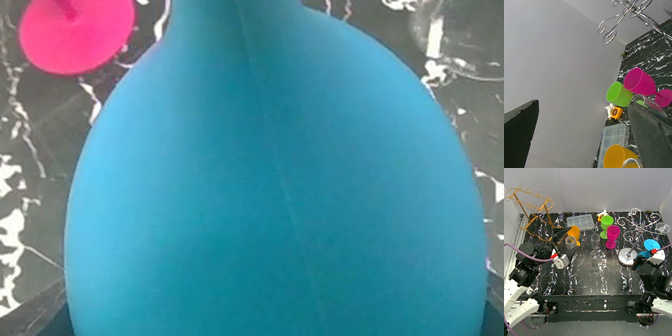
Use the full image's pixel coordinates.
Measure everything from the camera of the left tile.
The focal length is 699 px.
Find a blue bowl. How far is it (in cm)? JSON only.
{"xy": [278, 277], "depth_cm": 8.4}
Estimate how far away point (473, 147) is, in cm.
38.2
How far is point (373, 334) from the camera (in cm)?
8.9
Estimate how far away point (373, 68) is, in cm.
8.9
